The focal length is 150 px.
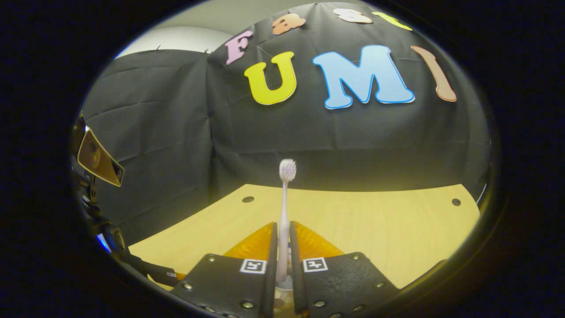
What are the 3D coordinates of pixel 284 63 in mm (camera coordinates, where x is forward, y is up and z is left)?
(558, 579, -7)

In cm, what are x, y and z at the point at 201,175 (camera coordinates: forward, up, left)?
(91.7, -10.8, 60.6)

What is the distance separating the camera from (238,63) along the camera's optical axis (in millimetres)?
689

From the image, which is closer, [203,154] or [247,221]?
[247,221]

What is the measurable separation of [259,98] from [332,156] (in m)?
0.518

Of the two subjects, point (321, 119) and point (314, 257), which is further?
point (321, 119)

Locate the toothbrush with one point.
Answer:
(284, 229)

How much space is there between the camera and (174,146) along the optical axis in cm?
77.0

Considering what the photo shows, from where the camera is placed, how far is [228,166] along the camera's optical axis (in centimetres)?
94.9

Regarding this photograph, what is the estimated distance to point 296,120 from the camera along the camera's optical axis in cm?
61.9

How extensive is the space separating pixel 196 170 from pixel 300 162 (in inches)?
29.94

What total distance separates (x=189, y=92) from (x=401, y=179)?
1.409 m

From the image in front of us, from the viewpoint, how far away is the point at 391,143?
1.304 feet

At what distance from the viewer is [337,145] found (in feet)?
1.772

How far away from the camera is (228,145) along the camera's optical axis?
90.8cm

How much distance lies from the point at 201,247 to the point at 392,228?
534 mm

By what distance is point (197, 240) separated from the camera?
0.325 meters

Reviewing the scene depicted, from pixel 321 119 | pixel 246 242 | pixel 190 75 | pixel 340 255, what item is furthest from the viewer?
pixel 190 75
